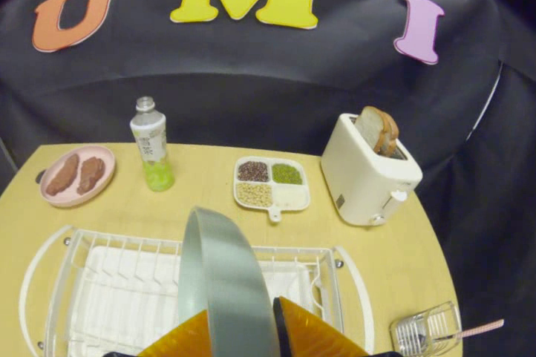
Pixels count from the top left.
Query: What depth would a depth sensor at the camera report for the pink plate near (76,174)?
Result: 464 millimeters.
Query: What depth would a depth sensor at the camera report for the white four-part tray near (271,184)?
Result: 531 millimeters.
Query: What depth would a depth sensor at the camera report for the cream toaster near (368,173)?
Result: 383 millimeters.
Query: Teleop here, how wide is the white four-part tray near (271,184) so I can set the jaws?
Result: Close to 170 millimeters.
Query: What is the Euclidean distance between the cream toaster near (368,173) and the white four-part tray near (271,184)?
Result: I'd say 221 millimeters.
